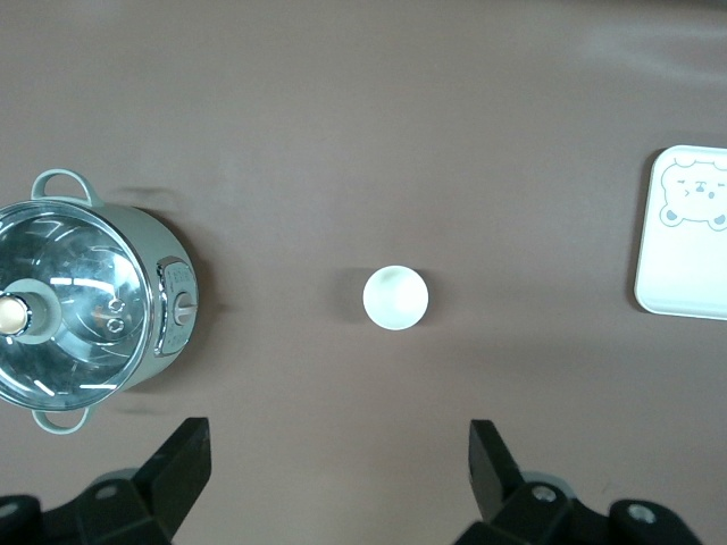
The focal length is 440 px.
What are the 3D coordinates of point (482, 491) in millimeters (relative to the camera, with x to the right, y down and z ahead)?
(34, 64, 130)

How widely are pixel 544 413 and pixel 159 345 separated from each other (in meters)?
0.512

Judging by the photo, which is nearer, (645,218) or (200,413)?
(645,218)

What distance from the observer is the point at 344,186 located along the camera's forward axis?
59.9 centimetres

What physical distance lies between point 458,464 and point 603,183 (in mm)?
435

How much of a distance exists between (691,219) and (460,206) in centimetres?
30.4

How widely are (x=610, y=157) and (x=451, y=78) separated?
235 millimetres

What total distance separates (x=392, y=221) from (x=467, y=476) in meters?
0.374

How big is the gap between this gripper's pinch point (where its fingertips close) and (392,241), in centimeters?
45.4

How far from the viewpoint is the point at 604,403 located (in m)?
0.605

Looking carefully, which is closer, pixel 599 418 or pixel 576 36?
pixel 576 36

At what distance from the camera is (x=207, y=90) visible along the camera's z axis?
598mm

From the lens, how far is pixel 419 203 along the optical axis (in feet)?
1.957

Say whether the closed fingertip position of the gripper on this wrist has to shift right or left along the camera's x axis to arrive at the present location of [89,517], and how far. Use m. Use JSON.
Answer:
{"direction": "left", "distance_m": 0.050}

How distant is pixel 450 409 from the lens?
616 mm

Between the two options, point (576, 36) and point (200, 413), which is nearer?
point (576, 36)

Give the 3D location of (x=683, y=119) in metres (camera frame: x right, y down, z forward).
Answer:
(0.414, -0.207, 0.572)

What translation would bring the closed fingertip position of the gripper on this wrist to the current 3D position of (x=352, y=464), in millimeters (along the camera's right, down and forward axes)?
(-10, 207, 465)

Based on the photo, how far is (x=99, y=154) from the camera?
2.008 ft

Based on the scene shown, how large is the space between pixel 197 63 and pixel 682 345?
2.509 ft

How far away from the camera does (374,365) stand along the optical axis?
0.616m

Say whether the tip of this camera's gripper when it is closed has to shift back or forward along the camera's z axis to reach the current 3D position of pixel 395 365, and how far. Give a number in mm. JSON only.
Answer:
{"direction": "forward", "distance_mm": 451}

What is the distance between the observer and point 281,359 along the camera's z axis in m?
0.623

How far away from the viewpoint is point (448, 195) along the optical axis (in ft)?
1.948

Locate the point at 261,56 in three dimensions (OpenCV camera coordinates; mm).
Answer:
(-142, -299, 591)
